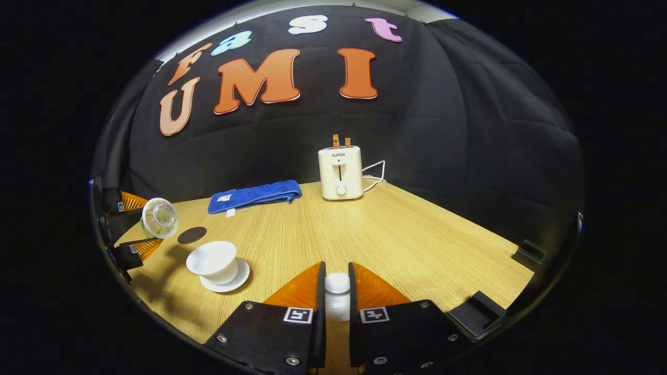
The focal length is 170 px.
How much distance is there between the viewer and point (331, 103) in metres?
0.642

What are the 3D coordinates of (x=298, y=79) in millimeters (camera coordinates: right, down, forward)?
(-154, -553, 554)

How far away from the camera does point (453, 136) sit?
69.4 centimetres

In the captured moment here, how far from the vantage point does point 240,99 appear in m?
0.527

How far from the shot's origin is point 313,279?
11.5 cm

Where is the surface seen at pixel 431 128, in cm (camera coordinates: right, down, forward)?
(51.7, -38.4, 71.9)

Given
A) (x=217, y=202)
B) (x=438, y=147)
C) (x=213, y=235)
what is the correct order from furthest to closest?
(x=438, y=147) > (x=217, y=202) > (x=213, y=235)

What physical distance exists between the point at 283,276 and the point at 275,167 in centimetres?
58.1

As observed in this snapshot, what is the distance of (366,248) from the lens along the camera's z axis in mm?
273

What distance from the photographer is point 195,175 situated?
1.929ft

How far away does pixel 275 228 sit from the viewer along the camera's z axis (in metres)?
0.366

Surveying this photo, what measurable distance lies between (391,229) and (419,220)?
0.082 meters

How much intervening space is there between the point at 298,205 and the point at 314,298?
43.5cm

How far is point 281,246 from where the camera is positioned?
0.296m

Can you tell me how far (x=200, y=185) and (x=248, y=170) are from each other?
276 mm

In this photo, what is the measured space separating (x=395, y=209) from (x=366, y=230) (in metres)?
0.136

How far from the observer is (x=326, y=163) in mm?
489

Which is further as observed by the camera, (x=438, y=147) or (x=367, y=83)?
(x=438, y=147)

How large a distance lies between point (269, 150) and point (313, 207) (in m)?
0.382

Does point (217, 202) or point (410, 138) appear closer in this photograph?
point (217, 202)

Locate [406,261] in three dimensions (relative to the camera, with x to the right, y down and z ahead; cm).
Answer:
(11.3, 12.3, 22.4)

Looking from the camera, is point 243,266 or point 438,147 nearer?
point 243,266

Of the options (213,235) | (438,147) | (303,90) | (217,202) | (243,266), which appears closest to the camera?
(243,266)
